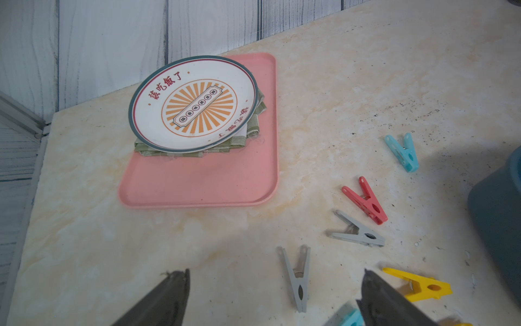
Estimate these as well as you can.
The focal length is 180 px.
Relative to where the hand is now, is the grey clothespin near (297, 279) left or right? Right
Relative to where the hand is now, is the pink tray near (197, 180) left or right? Left
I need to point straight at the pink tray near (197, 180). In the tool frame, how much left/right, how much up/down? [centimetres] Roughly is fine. 9 centimetres left, 4 centimetres down
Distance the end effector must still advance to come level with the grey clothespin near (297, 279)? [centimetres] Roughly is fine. 5 centimetres
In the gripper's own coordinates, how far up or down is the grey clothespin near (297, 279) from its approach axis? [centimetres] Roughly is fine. 8 centimetres down
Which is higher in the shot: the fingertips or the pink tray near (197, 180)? The pink tray near (197, 180)
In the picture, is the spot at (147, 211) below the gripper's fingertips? No
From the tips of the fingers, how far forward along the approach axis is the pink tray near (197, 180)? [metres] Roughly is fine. 0.16 metres
